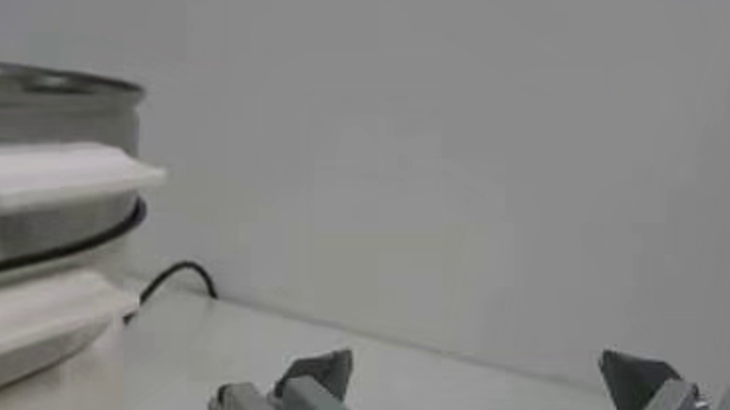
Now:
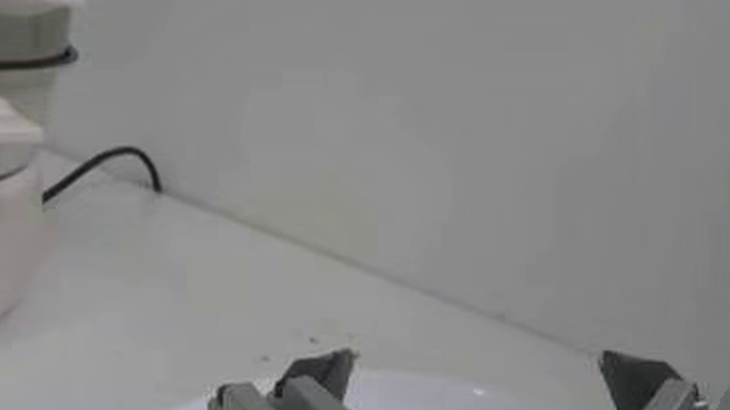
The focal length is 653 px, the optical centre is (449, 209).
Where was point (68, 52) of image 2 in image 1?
[138, 206]
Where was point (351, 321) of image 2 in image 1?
[422, 408]
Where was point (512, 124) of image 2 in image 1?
[547, 193]
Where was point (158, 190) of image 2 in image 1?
[213, 296]
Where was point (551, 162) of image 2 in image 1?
[591, 224]
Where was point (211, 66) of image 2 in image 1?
[251, 173]
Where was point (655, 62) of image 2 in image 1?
[678, 118]
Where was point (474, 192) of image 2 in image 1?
[519, 262]
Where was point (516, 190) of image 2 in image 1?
[560, 255]
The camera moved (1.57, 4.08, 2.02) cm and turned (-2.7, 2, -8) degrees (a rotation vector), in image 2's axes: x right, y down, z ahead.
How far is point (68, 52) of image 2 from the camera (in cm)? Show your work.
Match in image 1: (138, 206)
Lens distortion: small
Corrected for the turn = (138, 206) rotated by (2.7, -2, 8) degrees = (114, 129)
Disparity in y = 129 - 52 = 77 px
Pixels from centre = 129 - 209 = -80 px
Depth = (focal length × move down - pixels from centre × move ahead) / disparity = (653 × 4.08 - (-80) × 2.02) / 77 = (2664.24 - (-161.6)) / 77 = 2825.84 / 77 = 36.7 cm
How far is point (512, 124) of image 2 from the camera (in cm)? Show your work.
Match in image 1: (547, 193)
Lens distortion: small
Corrected for the turn = (547, 193) rotated by (2.7, -2, 8) degrees = (527, 175)
Disparity in y = 175 - 124 = 51 px
Pixels from centre = 175 - 209 = -34 px
Depth = (focal length × move down - pixels from centre × move ahead) / disparity = (653 × 4.08 - (-34) × 2.02) / 51 = (2664.24 - (-68.68)) / 51 = 2732.92 / 51 = 53.6 cm
